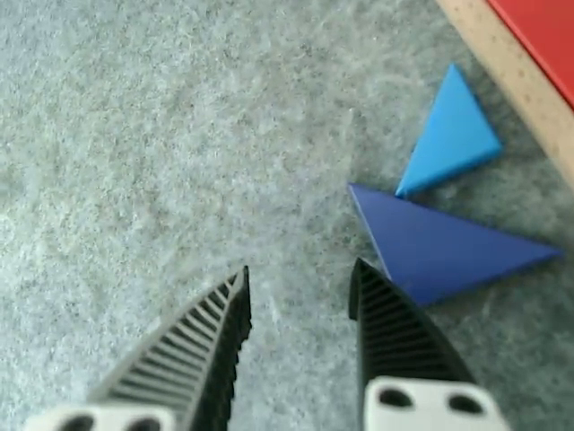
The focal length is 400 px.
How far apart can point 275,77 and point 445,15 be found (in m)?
0.070

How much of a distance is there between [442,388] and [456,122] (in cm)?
9.1

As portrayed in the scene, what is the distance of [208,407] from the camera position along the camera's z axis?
8.2 cm

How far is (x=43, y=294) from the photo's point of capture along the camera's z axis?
227mm

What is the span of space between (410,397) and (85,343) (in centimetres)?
18.8

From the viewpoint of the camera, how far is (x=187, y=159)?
192mm

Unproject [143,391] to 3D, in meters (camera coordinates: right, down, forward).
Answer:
(-0.028, 0.034, 0.081)

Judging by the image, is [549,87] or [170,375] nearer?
[170,375]

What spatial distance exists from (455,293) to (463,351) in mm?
20

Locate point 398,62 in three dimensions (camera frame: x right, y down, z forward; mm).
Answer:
(42, -58, 152)

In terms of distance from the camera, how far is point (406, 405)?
0.227 feet

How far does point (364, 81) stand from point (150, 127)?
0.366 feet

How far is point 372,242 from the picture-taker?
14.7cm

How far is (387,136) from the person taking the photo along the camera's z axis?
0.149 m

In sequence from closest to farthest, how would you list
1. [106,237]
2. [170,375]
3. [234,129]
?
[170,375] → [234,129] → [106,237]

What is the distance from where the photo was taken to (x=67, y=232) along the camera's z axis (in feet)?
0.739

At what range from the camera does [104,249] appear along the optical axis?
0.210 m

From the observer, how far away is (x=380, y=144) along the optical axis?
0.150 meters

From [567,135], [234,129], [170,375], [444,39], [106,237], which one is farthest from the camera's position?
[106,237]

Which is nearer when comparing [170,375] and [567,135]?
[170,375]

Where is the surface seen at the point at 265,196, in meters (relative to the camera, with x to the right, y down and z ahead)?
(-0.008, -0.009, 0.170)

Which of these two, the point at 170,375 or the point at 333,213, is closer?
the point at 170,375

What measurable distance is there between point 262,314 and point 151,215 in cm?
7.7
